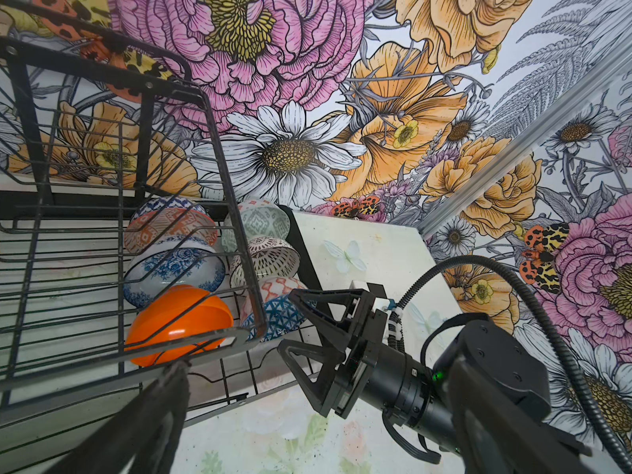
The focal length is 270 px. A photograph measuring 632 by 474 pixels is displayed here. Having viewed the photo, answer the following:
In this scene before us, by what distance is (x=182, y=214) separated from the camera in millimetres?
347

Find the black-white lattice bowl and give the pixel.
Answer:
[269,255]

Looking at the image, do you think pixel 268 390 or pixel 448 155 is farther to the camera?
pixel 448 155

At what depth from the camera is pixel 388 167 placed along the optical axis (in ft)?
2.070

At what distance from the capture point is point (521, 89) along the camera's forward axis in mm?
552

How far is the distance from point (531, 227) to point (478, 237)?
135mm

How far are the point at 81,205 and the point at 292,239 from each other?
0.312m

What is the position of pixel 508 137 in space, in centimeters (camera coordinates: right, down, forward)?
(49.7, -23.9, 66.6)

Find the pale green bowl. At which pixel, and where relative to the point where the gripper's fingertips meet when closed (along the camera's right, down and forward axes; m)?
[257, 220], offset (-0.098, -0.074, 0.342)

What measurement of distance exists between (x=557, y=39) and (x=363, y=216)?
51.5cm

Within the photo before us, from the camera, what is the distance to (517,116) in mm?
615

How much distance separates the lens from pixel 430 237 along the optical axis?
90.9 centimetres

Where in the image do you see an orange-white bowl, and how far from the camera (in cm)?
(172, 226), 33.5 cm

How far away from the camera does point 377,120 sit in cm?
51.6

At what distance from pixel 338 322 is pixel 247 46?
0.360 meters

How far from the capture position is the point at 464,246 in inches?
31.93

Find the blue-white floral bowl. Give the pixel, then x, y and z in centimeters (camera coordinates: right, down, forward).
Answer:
(174, 267), at (-19.7, 4.0, 37.7)

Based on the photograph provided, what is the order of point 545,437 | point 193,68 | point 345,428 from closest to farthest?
point 545,437
point 193,68
point 345,428

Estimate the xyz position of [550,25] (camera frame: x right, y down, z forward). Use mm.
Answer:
(422, -355, 457)

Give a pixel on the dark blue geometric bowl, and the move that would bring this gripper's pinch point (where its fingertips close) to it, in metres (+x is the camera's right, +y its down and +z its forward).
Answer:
(279, 318), offset (-0.058, 0.069, 0.316)

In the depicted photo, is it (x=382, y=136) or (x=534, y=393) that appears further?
(x=382, y=136)

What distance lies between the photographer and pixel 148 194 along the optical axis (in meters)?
0.381
